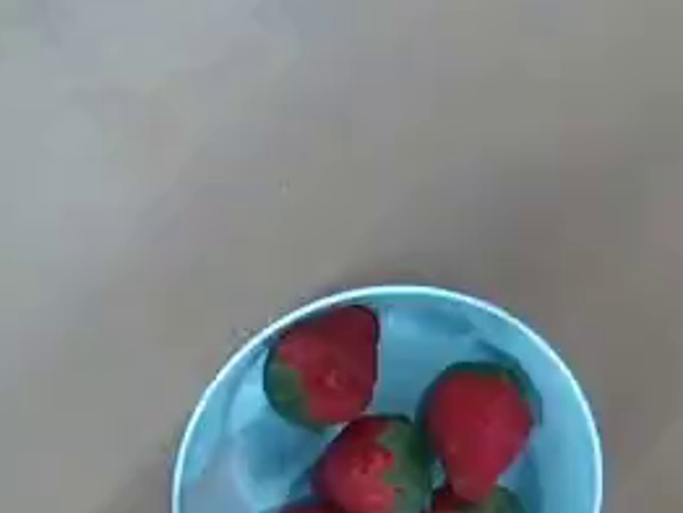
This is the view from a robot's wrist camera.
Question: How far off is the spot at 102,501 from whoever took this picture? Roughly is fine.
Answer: 12 inches

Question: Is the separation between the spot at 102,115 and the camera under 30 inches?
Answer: Yes

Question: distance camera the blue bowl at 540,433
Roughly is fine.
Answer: 12 inches

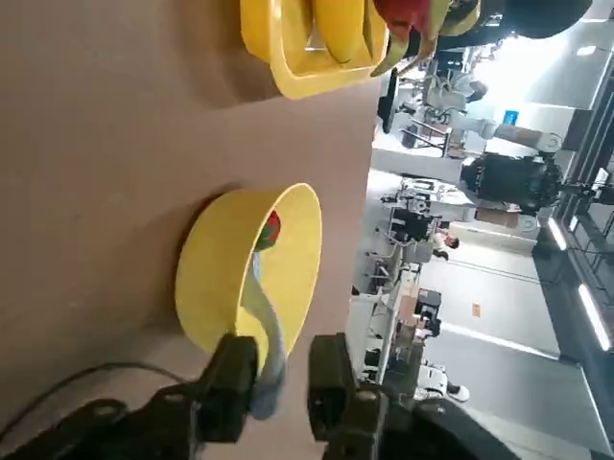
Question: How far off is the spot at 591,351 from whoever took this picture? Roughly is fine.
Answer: 201 inches

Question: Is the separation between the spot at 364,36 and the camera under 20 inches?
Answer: Yes

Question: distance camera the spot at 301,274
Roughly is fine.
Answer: 11 inches

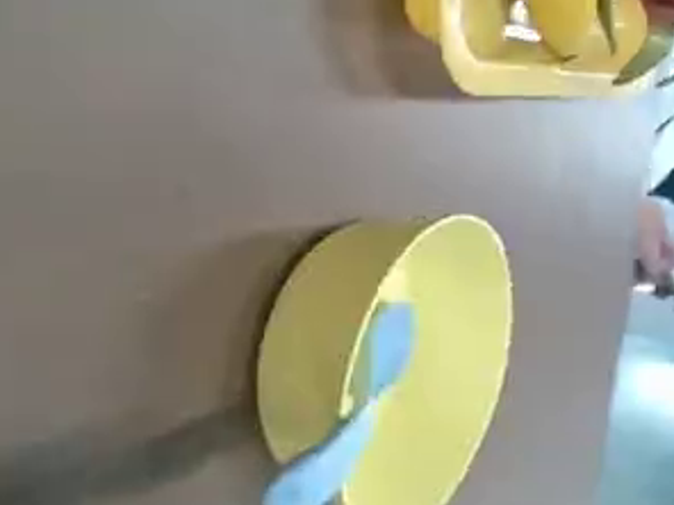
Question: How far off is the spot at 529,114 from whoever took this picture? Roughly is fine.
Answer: 18 inches

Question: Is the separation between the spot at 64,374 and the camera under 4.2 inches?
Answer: No

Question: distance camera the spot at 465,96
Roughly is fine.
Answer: 16 inches

